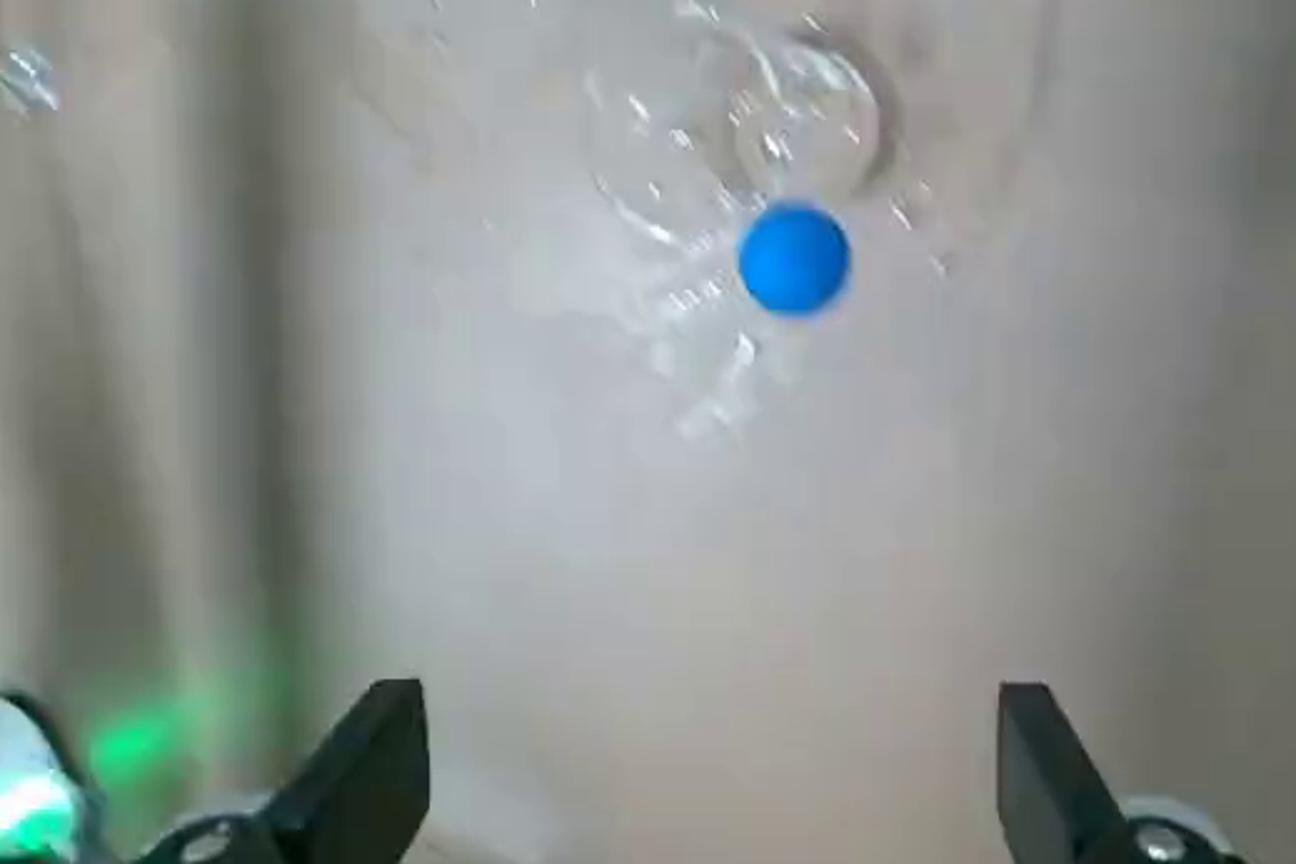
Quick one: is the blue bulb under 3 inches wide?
yes

